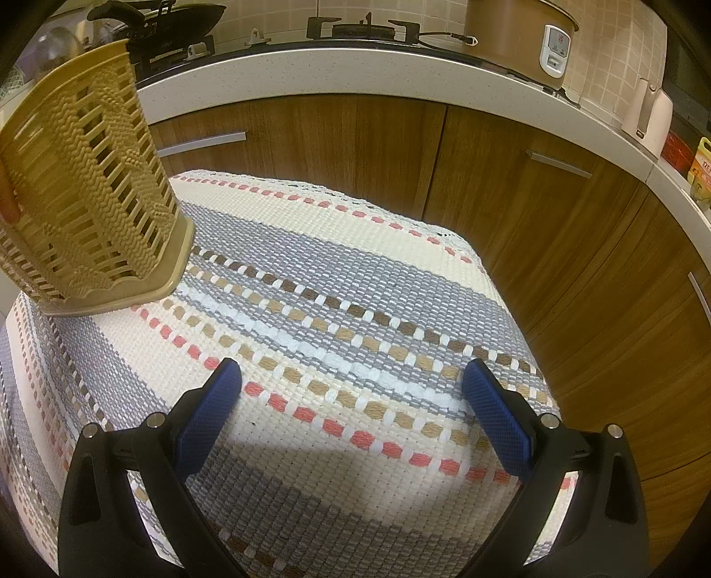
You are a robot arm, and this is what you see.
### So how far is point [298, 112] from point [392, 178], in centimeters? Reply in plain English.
Taking depth into account, point [298, 112] and point [392, 178] are 14.4 centimeters apart.

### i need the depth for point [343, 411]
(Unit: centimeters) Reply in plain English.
The camera sees point [343, 411] at a depth of 10.5 centimeters.

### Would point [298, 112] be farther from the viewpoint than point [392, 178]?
Nope

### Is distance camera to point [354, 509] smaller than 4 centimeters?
Nope

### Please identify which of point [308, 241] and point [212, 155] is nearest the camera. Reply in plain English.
Between point [212, 155] and point [308, 241], the nearer to the camera turns out to be point [308, 241].

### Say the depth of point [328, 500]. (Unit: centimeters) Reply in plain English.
The z-distance from the camera to point [328, 500] is 8.2 centimeters.

